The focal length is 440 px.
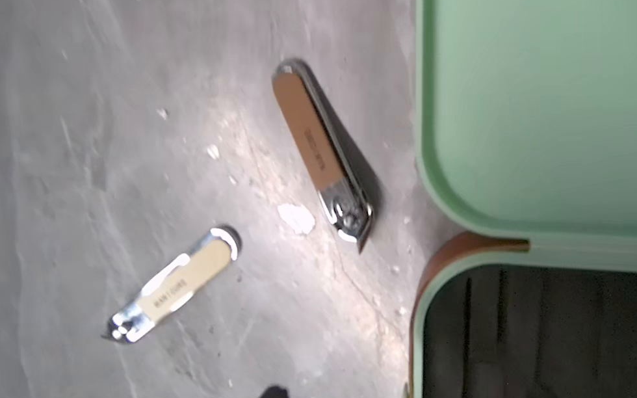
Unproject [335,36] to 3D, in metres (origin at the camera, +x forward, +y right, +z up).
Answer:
(0.139, 0.007, 0.049)

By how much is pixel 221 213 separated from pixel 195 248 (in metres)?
0.016

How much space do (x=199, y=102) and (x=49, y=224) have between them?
78mm

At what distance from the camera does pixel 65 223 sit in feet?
0.603

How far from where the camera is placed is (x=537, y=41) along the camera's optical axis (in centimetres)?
12.0

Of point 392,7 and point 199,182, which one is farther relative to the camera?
point 199,182

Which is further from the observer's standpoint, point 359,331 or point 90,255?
point 90,255

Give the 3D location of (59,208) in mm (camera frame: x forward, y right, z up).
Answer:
(183, -96, -2)

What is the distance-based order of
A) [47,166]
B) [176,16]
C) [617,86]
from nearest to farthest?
[617,86], [176,16], [47,166]

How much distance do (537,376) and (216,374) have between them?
0.382ft

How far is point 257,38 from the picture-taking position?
14.7 centimetres

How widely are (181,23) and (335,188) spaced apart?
75 millimetres

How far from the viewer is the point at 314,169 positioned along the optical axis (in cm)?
14.1

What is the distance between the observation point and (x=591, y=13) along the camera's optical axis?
0.114 m

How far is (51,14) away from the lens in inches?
6.57

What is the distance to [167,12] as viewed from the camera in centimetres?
15.4

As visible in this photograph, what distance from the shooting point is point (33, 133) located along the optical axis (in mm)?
179

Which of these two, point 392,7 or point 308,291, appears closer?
point 392,7

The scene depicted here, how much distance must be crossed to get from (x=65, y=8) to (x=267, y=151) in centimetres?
8.6

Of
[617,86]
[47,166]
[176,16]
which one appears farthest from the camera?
[47,166]

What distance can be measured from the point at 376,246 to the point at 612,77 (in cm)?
8.9

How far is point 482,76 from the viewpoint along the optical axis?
0.420 feet

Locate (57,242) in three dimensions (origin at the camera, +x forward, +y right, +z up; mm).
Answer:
(187, -98, -15)
